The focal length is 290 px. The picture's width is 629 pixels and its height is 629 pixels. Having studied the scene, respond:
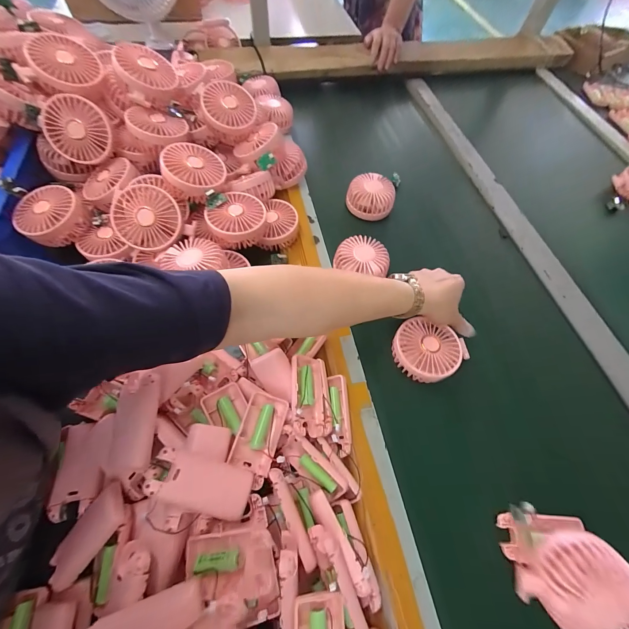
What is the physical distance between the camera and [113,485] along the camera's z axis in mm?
299

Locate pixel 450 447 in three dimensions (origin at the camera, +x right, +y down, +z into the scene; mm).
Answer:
(252, 247, 541)

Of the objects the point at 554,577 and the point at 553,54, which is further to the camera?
the point at 553,54

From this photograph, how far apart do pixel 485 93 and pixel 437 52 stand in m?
0.209

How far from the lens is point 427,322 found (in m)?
0.423

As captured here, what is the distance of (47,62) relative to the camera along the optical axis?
1.359ft

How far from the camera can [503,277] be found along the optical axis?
0.558 metres

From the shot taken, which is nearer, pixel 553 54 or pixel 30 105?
pixel 30 105

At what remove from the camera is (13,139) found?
0.452m

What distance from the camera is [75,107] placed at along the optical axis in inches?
16.80

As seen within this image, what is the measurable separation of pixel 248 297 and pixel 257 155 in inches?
13.56

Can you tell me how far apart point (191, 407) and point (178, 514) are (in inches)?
4.58

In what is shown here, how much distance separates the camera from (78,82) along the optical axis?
0.434 m

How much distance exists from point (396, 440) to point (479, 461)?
143mm

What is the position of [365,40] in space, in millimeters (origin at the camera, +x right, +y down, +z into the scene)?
(132, -706, 752)

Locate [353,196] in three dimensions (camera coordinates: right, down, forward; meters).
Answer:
(0.071, -0.216, 0.532)

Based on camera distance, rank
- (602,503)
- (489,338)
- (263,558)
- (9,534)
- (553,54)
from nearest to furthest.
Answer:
(263,558)
(9,534)
(602,503)
(489,338)
(553,54)

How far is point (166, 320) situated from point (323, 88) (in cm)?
81.7

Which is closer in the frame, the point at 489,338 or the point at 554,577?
the point at 554,577

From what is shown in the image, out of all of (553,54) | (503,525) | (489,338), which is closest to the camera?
(503,525)

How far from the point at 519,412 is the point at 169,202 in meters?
0.664

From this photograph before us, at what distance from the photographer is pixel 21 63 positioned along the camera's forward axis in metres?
0.417

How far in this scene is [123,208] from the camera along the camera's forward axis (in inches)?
15.55
